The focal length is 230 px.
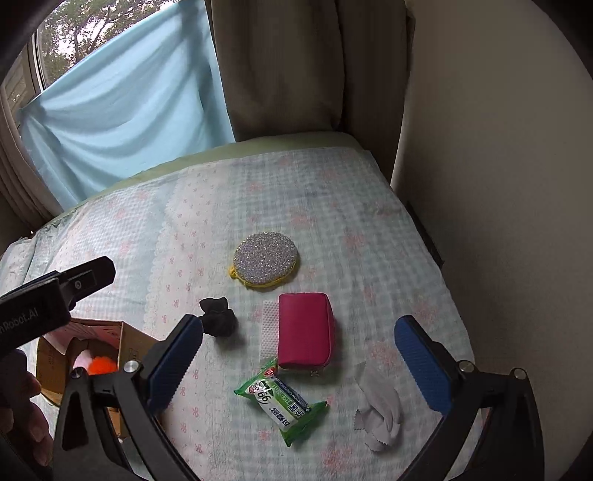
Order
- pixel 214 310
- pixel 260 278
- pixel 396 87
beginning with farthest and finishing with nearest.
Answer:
pixel 396 87, pixel 260 278, pixel 214 310

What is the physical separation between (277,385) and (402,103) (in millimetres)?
767

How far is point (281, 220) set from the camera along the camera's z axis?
438mm

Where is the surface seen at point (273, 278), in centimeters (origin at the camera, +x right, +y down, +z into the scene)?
(-3.7, 3.8, 35.0)

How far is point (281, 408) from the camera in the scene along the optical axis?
216 millimetres

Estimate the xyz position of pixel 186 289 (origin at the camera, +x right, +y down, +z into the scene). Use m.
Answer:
(-0.197, 0.063, 0.371)

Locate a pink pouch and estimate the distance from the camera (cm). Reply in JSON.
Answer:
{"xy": [306, 329], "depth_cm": 27.0}

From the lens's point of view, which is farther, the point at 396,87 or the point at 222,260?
the point at 396,87

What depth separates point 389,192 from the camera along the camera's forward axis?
1.480 feet

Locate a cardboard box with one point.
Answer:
(56, 370)

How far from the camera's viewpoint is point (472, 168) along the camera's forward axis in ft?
1.185

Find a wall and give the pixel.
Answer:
(500, 185)

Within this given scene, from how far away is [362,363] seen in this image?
0.265 meters

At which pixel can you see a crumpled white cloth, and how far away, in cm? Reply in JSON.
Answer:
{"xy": [378, 407], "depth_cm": 21.4}

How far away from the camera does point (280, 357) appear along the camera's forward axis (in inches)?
10.18

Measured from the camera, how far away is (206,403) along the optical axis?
258 mm

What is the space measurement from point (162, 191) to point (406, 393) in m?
0.717

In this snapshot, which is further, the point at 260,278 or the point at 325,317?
the point at 260,278

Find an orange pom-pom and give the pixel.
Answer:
(102, 365)

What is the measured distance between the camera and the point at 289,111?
603mm

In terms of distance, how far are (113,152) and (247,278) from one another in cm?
102.7

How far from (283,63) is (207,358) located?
711mm

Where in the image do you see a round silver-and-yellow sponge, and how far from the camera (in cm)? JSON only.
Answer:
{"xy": [265, 263], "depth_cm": 36.5}
